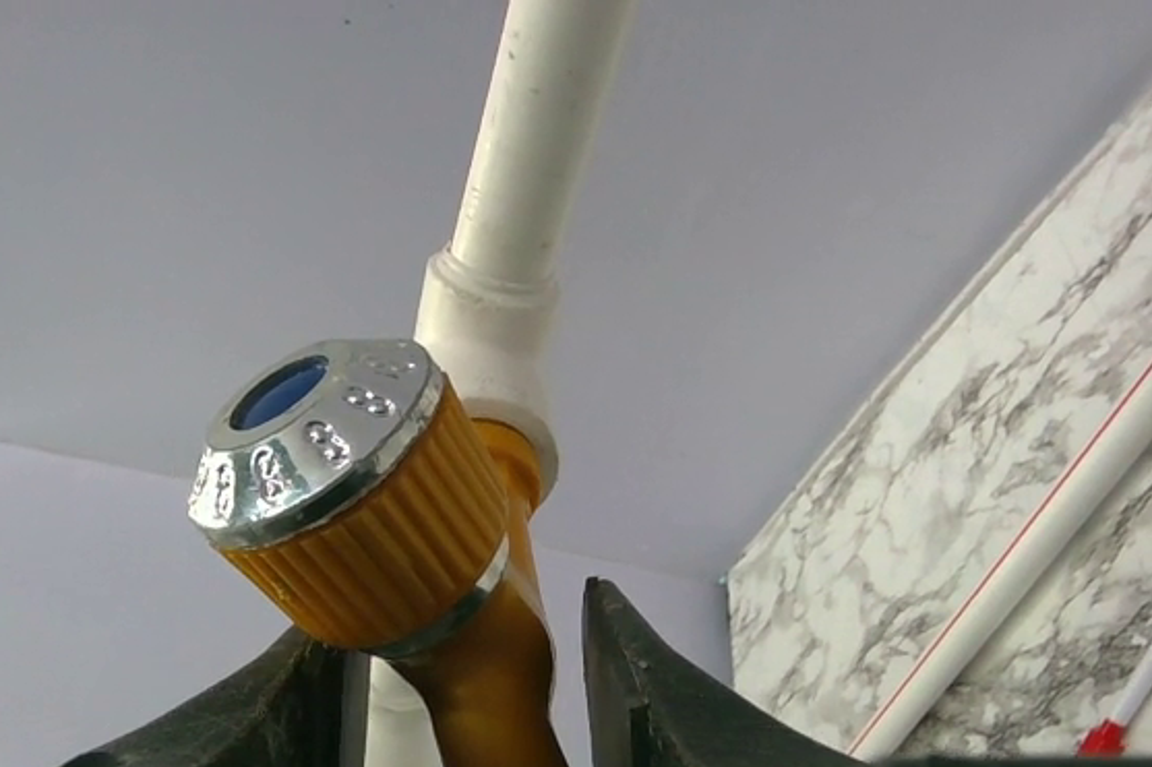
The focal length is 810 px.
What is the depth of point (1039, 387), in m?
0.529
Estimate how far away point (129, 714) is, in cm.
77.3
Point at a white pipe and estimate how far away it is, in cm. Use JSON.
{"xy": [1138, 418], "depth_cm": 43.3}
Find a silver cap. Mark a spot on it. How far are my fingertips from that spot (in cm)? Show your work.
Where the fingertips would meet: at (481, 608), depth ≈ 14.9 cm
Silver cap: at (311, 435), depth ≈ 10.0 cm
Forward = object depth − fingertip depth = 10.0 − 14.9 = -4.9 cm
Right of the fingertips ≈ -1.9 cm
Down from the fingertips ≈ -2.8 cm
Distance = √(forward² + right² + down²) = √((-4.9)² + (-1.9)² + (-2.8)²) = 6.0 cm
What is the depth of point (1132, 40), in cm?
48.2
